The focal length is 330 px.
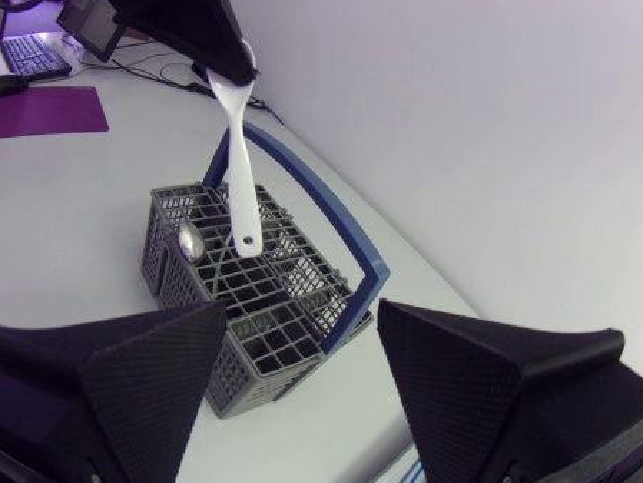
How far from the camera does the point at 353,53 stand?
0.768 meters

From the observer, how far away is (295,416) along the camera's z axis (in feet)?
1.049

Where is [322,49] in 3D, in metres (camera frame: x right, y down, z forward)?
(0.009, -0.552, 0.824)

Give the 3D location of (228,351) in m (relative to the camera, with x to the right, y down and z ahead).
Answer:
(-0.071, 0.086, 0.236)

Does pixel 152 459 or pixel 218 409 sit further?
pixel 218 409

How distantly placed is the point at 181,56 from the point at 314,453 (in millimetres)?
1393

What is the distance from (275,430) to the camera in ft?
0.972

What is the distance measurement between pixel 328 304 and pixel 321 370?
135 millimetres

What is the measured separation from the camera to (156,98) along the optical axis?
2.339 ft

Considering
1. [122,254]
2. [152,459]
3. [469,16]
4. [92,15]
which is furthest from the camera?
[92,15]

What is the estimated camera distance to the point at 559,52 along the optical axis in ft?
1.478

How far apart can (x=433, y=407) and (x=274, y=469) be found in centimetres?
27.1

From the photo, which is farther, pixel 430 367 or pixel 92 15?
pixel 92 15

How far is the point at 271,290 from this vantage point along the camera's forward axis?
28.0cm

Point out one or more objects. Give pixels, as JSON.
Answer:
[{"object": "white utensil", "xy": [237, 169]}]

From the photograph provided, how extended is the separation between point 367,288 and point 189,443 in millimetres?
219

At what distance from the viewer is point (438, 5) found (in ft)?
1.926

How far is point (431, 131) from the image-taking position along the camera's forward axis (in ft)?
2.254
